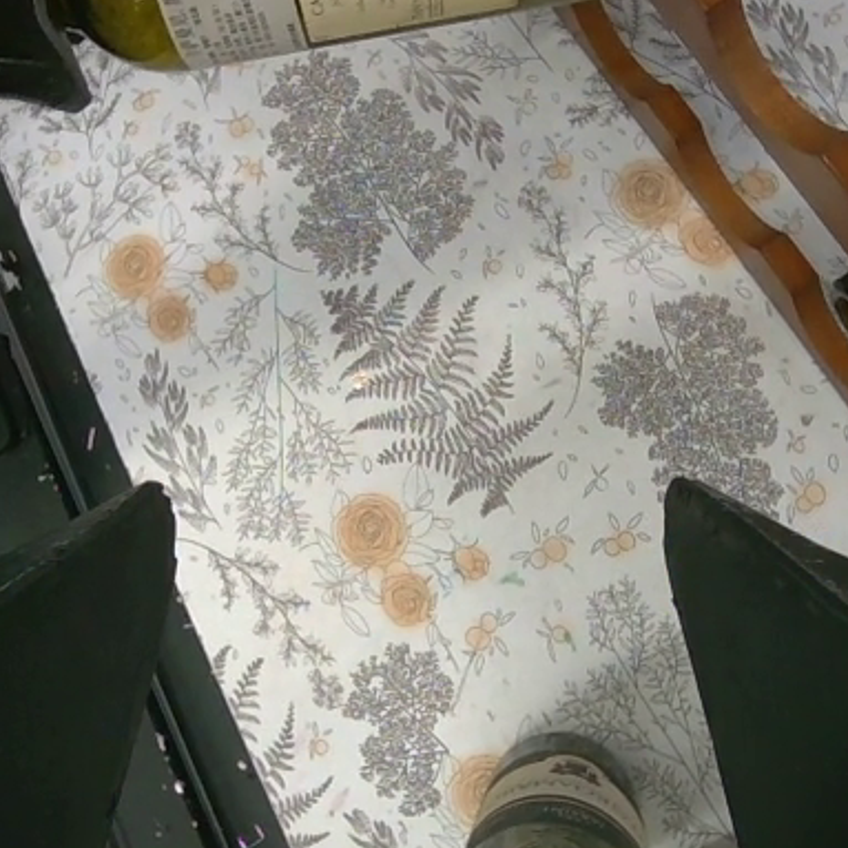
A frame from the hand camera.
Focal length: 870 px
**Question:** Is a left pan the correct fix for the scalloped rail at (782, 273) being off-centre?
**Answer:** no

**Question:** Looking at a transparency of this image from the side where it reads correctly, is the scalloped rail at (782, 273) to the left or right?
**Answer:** right

